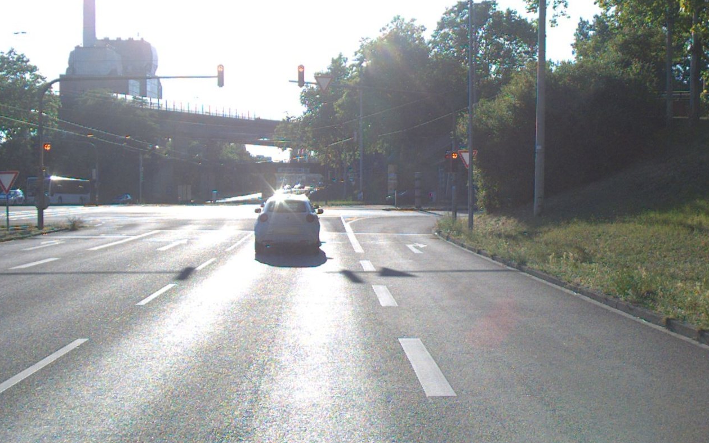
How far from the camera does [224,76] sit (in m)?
37.3

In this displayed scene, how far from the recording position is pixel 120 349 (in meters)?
9.28

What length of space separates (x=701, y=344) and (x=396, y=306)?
442cm

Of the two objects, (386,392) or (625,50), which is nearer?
(386,392)

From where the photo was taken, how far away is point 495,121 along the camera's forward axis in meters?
39.5

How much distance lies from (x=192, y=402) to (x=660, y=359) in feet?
15.2

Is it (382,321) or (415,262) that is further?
(415,262)

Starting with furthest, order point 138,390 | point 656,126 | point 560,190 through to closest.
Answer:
1. point 656,126
2. point 560,190
3. point 138,390

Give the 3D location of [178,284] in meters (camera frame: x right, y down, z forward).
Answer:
(-3.01, 1.03, 15.98)

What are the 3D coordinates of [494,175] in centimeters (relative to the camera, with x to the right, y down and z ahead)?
(616, -191, 3960)

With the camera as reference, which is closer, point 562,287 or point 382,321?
point 382,321

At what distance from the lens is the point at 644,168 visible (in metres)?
34.0

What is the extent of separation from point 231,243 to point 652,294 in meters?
16.5

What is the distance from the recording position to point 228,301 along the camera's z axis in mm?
13415

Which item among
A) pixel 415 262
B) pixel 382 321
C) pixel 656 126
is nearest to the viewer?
pixel 382 321

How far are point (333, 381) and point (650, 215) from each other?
1844 centimetres

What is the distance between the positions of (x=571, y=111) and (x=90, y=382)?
3323 centimetres

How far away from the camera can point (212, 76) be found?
37399 mm

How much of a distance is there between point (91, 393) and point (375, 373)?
7.76 ft

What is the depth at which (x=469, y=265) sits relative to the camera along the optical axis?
2064cm

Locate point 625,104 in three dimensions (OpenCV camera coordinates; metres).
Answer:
(11.32, -4.67, 37.21)

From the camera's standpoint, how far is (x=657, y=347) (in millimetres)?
9598

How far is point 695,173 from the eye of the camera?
1154 inches
